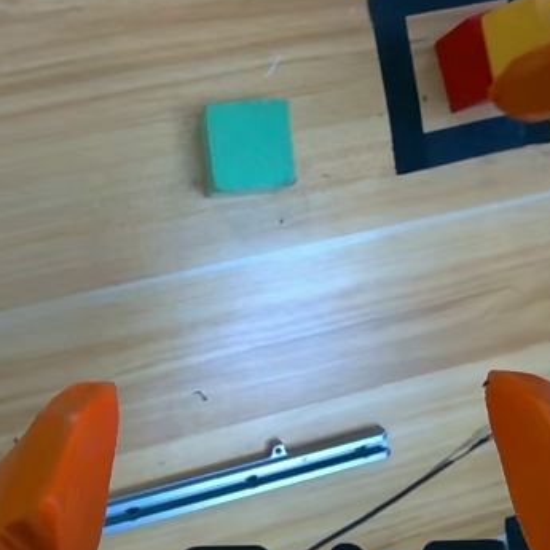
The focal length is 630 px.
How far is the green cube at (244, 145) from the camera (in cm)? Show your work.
Actual size ~ 4.3 cm
Opposite edges: (241, 99), (249, 193)
Size in pixels = sqrt((249 - 241)**2 + (193 - 99)**2) = 94 px
Depth = focal length * actual size / size in pixels = 630 * 4.3 / 94 = 28.8 cm
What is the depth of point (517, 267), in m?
0.380
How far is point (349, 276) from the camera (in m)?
0.361
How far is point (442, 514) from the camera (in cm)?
39.9
